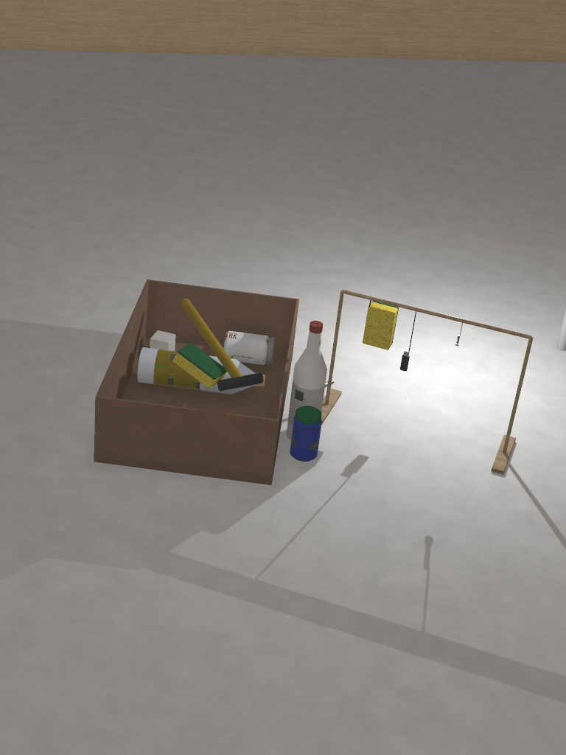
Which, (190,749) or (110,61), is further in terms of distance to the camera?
(110,61)

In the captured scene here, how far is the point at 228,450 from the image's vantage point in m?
2.55

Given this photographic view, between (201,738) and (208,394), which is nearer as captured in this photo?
(201,738)

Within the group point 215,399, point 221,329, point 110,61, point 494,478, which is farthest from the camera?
point 110,61

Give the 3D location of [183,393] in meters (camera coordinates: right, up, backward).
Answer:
(-0.247, -0.039, -2.884)

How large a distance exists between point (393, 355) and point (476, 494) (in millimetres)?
637

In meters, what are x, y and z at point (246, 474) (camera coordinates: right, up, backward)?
(-0.081, -0.215, -2.582)

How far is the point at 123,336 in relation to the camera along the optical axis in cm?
275.8

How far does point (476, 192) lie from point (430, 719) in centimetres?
266.1

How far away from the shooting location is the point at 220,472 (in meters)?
2.59

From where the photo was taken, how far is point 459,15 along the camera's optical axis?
583.1cm

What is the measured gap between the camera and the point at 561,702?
6.900ft

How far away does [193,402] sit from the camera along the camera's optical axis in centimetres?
285.0

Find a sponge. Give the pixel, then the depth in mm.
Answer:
(200, 365), 2778 mm

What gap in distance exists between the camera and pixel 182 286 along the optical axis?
3028 millimetres

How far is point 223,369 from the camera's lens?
2.82 meters

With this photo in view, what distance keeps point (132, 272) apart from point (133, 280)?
0.05 m

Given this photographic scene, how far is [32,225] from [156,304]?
0.81 meters
